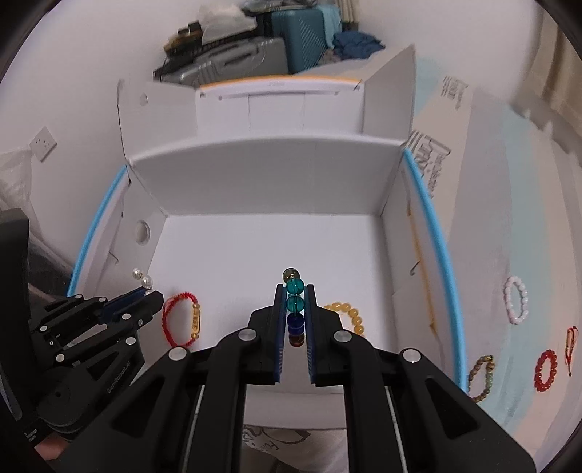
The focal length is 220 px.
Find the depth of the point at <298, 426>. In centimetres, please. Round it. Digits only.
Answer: 17
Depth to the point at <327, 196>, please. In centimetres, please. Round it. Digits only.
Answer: 27
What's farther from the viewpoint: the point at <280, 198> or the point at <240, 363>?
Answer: point at <280, 198>
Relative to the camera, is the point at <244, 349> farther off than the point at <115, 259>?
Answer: no
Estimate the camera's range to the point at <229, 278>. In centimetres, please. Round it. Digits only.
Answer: 26
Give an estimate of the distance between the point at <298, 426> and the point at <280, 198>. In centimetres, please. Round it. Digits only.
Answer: 27
